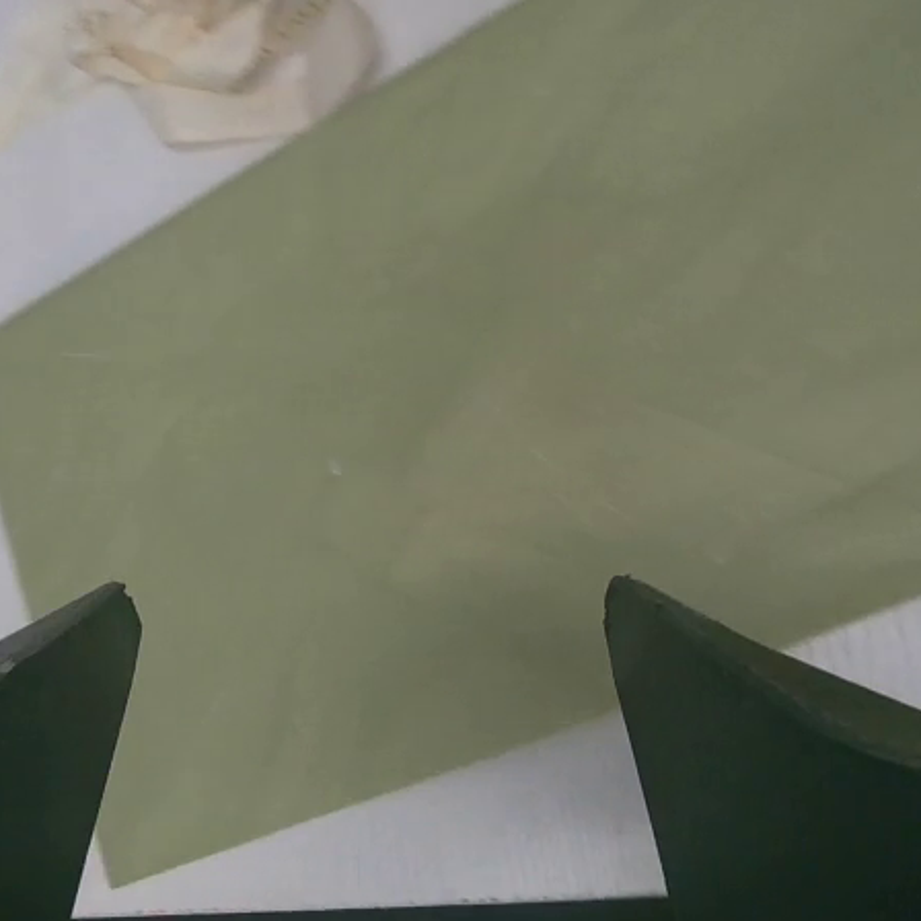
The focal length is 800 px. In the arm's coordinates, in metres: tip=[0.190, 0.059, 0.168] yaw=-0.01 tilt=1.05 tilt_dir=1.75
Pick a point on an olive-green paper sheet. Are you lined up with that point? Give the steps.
Olive-green paper sheet: pixel (646, 288)
Where the gripper would land if lowered straight down: (512, 606)
Error right in the image ≈ 0.053 m
Error up in the image ≈ 0.114 m
Image right, in the arm's axes = (cos(yaw), sin(yaw)) = (cos(-0.01), sin(-0.01)) = (1.000, -0.010)
Image up, in the arm's axes = (-sin(yaw), cos(yaw)) = (0.010, 1.000)
Move = error right × image right + error up × image up = 0.053 × (1.000, -0.010) + 0.114 × (0.010, 1.000) = (0.054, 0.113) m
Target = tip + move = (0.190, 0.059) + (0.054, 0.113) = (0.244, 0.172) m
Distance to move = √(0.054² + 0.113²) = 0.125 m
Lined up (within 0.02 m)? 0.125 ≥ 0.02, so no
